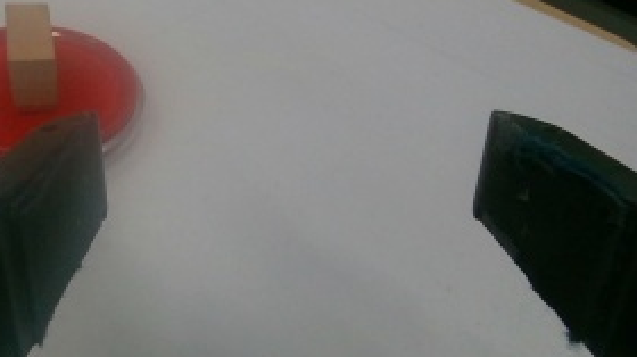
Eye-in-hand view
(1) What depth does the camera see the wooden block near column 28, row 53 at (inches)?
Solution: roughly 6.4 in
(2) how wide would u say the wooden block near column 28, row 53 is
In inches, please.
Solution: roughly 0.5 in
